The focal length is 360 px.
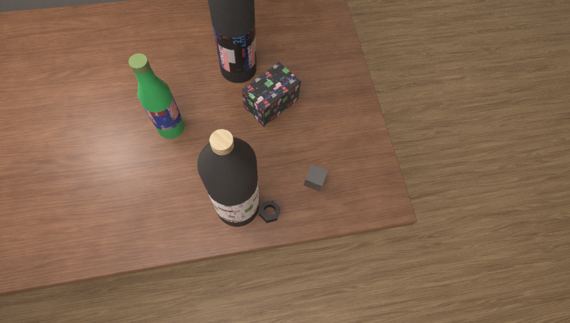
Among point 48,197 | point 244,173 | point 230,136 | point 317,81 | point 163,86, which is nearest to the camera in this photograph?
point 230,136

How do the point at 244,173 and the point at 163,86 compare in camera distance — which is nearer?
the point at 244,173

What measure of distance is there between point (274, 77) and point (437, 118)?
132.3 centimetres

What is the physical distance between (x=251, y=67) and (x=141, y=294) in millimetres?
1088

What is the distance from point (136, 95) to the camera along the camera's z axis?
839mm

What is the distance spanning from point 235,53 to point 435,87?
146.7 cm

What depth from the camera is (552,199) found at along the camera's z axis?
1.699 m

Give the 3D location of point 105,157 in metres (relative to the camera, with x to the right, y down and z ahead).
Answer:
(-0.385, -0.009, 0.777)

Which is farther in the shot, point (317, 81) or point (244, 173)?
point (317, 81)

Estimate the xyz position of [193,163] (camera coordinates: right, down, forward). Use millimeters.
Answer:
(-197, 4, 782)

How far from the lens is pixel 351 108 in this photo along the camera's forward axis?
856 millimetres

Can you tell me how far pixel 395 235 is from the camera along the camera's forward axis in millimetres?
1594

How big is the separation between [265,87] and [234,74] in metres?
0.103

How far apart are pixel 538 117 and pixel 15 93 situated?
219.9 centimetres

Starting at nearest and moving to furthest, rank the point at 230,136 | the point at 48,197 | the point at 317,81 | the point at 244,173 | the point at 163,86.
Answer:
the point at 230,136 < the point at 244,173 < the point at 163,86 < the point at 48,197 < the point at 317,81

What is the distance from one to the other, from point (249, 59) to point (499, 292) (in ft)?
4.742

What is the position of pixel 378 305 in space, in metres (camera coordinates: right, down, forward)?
(0.384, 0.588, 1.479)

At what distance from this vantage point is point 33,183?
2.449ft

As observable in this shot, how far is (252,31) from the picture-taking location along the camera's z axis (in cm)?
74.2

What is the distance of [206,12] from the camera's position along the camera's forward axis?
94.7 centimetres

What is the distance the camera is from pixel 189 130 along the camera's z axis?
81.1 cm

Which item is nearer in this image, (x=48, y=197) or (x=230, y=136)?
(x=230, y=136)

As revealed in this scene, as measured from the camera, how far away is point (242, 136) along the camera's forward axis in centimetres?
81.2
